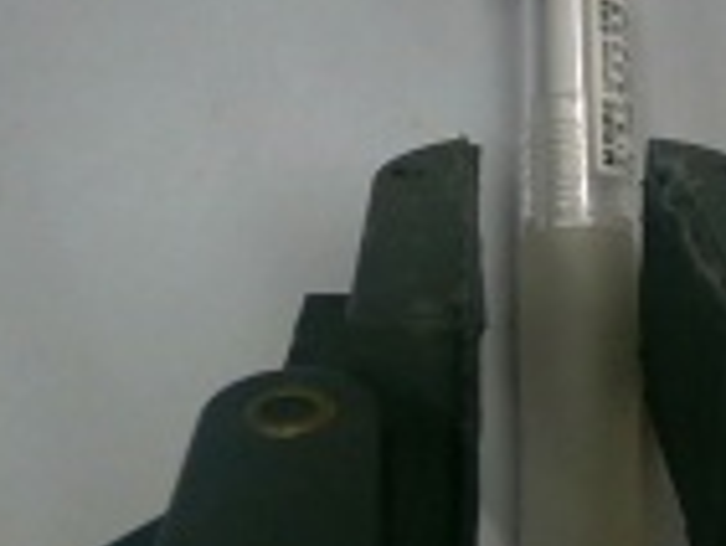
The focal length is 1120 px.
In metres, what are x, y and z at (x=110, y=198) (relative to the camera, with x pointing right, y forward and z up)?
(-0.027, 0.123, 0.008)

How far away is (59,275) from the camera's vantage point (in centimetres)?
12.2

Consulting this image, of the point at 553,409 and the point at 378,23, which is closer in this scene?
the point at 553,409

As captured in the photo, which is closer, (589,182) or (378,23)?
(589,182)

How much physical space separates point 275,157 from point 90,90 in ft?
0.075

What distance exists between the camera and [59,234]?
123 millimetres

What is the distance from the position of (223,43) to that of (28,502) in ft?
0.171

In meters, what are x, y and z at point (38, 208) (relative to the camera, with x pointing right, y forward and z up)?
(-0.035, 0.124, 0.007)

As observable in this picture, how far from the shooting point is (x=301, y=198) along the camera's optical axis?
120 millimetres

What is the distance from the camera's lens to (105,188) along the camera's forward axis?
123mm

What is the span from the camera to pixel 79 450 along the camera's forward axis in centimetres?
11.7

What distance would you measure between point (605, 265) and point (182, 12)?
0.207ft

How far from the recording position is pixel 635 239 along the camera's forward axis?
0.089 m

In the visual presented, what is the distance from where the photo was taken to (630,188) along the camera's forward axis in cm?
9.0

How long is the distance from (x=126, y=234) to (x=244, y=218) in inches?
0.50

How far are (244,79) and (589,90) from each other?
46mm

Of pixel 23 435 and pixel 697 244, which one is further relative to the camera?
pixel 23 435

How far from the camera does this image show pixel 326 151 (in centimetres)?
12.1

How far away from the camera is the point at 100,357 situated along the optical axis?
0.390ft

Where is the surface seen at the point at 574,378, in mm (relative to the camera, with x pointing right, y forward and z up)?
(16, 86, -8)
